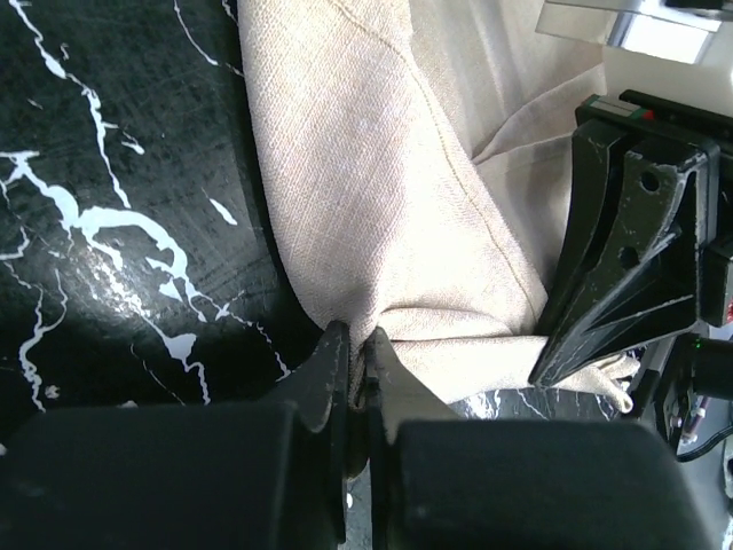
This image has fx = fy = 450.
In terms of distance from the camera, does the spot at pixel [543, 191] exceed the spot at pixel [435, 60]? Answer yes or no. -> yes
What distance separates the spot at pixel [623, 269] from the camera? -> 17.8 cm or so.
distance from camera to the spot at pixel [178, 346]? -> It's 12.2 cm away.
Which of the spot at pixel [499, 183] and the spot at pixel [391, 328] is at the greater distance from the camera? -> That's the spot at pixel [499, 183].
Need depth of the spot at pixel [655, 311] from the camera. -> About 21.2 cm.
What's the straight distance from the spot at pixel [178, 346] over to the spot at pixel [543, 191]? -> Approximately 17.2 cm.
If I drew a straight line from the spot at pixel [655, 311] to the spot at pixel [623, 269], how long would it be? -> Somewhere around 5.2 cm.
